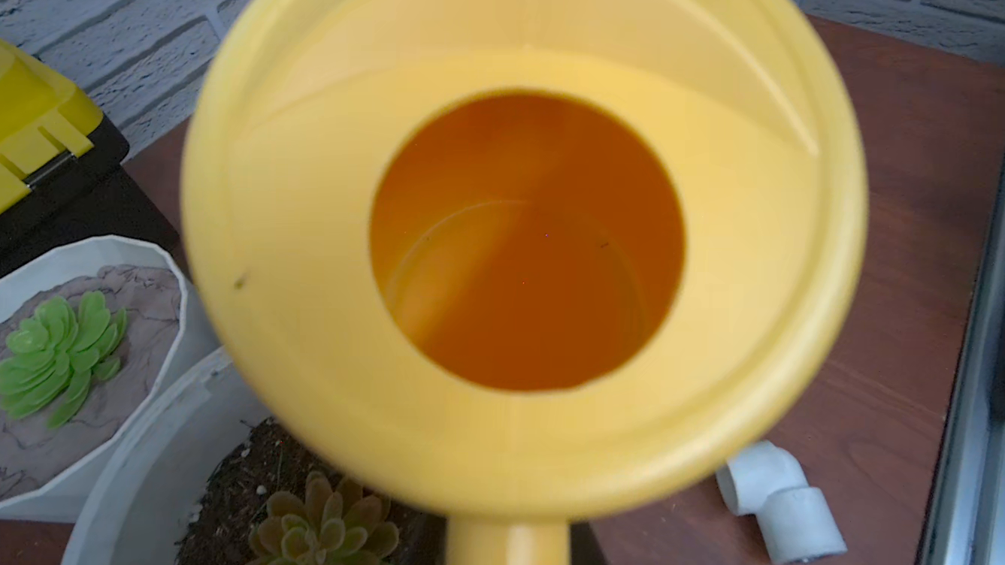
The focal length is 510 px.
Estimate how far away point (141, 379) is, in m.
0.267
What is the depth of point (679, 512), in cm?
30.3
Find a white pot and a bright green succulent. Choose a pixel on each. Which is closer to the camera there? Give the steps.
White pot: at (47, 504), depth ~ 22.6 cm
Bright green succulent: at (62, 345), depth ~ 26.0 cm
Compare the depths: 22.6 < 26.0
Answer: white pot
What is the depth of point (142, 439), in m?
0.211
